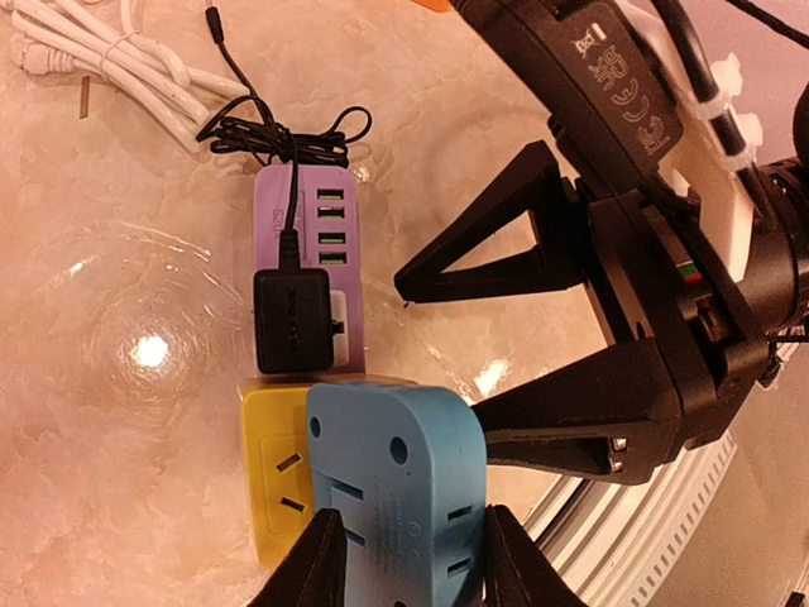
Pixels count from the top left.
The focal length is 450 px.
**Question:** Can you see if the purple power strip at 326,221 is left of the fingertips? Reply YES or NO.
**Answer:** YES.

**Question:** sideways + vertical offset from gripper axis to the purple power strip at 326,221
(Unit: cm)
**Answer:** 3.3 cm left / 3.8 cm up.

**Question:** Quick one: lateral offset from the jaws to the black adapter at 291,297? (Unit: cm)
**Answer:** 3.9 cm left.

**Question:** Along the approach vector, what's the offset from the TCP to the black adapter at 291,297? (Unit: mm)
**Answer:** 68 mm.

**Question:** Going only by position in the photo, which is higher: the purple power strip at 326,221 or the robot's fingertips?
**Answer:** The purple power strip at 326,221.

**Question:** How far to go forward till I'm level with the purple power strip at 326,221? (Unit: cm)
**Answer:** 11.6 cm.

